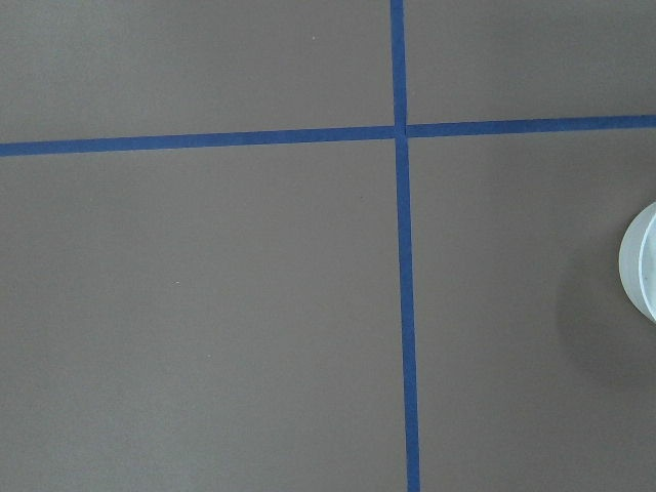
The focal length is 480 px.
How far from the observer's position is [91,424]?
36.5 centimetres

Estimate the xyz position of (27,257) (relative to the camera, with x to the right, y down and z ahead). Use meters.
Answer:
(-0.228, 0.007, 0.360)

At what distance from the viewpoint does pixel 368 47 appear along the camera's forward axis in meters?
0.344

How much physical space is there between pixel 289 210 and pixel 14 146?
21.4cm

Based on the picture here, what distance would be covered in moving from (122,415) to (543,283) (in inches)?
13.03

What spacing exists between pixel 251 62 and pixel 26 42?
0.558ft

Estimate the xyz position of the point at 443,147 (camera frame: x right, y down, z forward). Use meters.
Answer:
(0.083, -0.074, 0.346)

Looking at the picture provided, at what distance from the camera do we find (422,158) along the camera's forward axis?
34.7cm

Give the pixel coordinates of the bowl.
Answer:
(642,261)

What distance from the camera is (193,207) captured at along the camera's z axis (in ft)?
1.161

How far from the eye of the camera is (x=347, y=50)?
0.345m

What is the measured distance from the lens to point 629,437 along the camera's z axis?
1.158 feet

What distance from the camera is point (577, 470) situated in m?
0.356

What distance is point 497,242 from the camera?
1.141ft

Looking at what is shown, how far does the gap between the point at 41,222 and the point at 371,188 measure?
0.249 meters
